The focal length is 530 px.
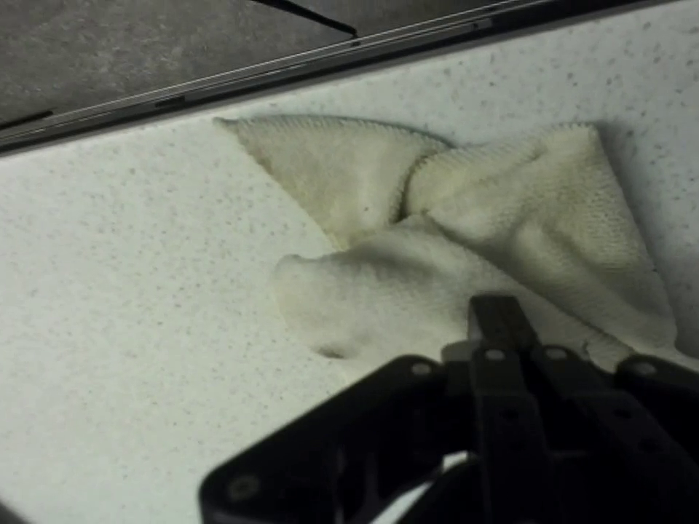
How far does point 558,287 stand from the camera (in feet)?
0.60

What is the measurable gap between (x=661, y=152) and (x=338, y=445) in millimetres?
153

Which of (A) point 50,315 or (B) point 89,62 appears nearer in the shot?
(A) point 50,315

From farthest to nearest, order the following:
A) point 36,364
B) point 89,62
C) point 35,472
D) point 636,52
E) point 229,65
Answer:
point 89,62, point 229,65, point 35,472, point 36,364, point 636,52

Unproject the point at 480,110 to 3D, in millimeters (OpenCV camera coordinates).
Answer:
(48, -55, 190)

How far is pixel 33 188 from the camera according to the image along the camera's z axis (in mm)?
280

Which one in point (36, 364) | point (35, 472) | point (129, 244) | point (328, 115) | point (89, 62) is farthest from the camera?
point (89, 62)

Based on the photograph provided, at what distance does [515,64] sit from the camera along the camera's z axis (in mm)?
179

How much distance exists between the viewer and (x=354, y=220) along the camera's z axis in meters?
0.22

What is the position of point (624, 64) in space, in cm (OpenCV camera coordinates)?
(9.0, -6.5, 16.8)

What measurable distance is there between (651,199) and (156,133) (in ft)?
0.66

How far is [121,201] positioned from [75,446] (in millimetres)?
216

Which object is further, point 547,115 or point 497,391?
point 547,115

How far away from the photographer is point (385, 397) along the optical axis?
10.9cm

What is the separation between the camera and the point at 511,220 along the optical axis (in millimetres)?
185

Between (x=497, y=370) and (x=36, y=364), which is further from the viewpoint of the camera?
(x=36, y=364)

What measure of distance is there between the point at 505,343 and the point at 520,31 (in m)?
0.11

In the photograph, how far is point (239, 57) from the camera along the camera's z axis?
4.021 feet

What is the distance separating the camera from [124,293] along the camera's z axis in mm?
297

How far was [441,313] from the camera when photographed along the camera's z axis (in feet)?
0.58

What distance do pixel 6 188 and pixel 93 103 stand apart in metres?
1.26

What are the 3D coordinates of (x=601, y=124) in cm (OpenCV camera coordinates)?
(8.7, -4.8, 17.8)

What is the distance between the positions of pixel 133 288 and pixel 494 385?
0.763ft
